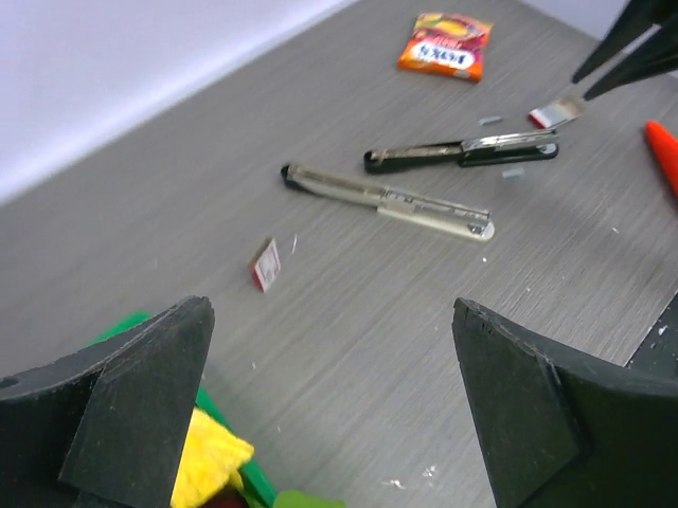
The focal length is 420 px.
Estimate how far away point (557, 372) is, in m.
0.08
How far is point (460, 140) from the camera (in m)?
0.59
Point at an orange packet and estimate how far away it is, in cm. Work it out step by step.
Location: (448, 42)
Opposite edges: (411, 37), (483, 50)
Size in the image = √((483 − 411)² + (50 − 37)²) = 73 px
Actual size ≈ 12.1 cm
Distance from the camera = focal length × actual size / size in the image = 420 × 12.1 / 73 = 69.6 cm
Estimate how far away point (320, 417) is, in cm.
43.0
